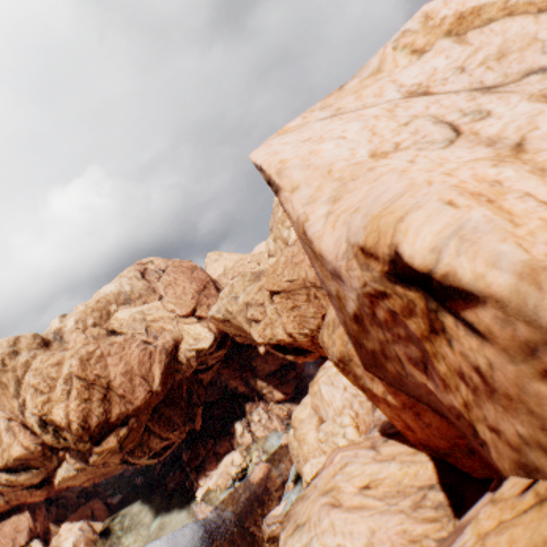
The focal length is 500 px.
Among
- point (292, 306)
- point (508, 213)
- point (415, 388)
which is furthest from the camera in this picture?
point (292, 306)

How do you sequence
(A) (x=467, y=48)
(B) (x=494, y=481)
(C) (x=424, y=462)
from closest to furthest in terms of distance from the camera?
(B) (x=494, y=481)
(A) (x=467, y=48)
(C) (x=424, y=462)

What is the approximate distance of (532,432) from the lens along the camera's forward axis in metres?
7.89

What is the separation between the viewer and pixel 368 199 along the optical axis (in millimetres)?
10338

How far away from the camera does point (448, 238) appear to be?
8.16 metres

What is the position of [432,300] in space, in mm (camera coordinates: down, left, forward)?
(328, -2329, 8354)

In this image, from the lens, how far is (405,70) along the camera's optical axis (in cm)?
1602

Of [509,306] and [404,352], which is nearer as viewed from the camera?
[509,306]

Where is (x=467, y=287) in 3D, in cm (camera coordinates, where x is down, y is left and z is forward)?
(12, -258, 763)

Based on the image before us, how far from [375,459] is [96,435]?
6270cm

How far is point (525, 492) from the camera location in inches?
322

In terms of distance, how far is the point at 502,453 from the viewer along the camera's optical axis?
880cm

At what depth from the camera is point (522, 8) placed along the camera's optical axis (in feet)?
48.7

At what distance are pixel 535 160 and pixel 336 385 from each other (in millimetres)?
59944

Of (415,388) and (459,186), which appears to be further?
(415,388)

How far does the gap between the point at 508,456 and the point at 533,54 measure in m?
10.4

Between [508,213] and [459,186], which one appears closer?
[508,213]

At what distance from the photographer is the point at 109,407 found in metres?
76.4

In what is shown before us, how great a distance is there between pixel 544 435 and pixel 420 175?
475 centimetres

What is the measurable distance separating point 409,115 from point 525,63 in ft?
11.0

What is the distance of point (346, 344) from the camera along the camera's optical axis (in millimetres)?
22497

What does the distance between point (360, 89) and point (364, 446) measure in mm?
17976

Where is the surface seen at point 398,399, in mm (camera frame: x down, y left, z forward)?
(4604, -4511, 21329)
